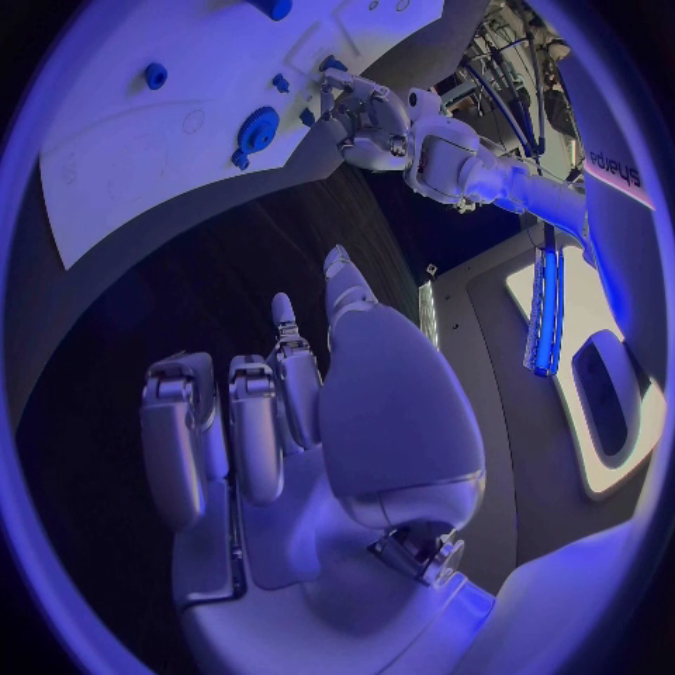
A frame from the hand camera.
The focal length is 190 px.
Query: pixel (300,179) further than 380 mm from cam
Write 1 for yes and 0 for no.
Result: 1
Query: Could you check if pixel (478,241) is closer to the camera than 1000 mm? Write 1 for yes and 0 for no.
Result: 0
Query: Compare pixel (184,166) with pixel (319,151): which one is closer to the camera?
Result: pixel (184,166)
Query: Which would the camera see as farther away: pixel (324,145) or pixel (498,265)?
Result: pixel (498,265)
